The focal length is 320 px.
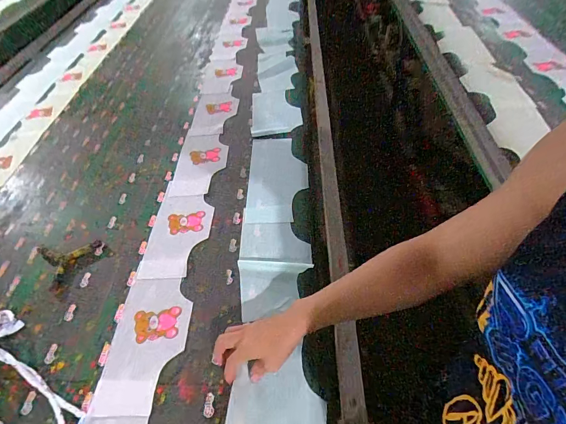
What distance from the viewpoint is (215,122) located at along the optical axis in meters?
0.979

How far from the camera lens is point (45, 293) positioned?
655mm

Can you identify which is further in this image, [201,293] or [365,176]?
[365,176]

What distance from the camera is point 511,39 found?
1.156 meters

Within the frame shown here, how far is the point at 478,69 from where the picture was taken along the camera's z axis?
3.352 feet

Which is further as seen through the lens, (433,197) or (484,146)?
(433,197)

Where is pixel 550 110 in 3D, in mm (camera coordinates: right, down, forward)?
(769, -293, 927)

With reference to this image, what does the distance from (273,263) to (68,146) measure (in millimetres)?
758

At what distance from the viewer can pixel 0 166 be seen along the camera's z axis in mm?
926

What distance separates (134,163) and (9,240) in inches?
12.95

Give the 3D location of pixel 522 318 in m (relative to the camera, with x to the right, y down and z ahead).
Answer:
(0.219, 0.097, 0.295)

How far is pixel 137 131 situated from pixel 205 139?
223 mm

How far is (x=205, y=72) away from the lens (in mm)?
1176

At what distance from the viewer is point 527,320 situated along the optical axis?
11.39 inches

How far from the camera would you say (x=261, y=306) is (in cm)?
60.6

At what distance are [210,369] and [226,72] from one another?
101.0 centimetres

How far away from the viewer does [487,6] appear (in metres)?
1.331

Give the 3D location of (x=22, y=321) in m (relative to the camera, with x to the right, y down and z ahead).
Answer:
(-0.496, 0.208, 0.614)

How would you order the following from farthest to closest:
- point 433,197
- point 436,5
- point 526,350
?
point 436,5 → point 433,197 → point 526,350

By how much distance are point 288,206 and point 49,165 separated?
68.9cm

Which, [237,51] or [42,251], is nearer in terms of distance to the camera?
[42,251]

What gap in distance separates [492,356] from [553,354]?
0.091m

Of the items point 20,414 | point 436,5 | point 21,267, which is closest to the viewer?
point 20,414
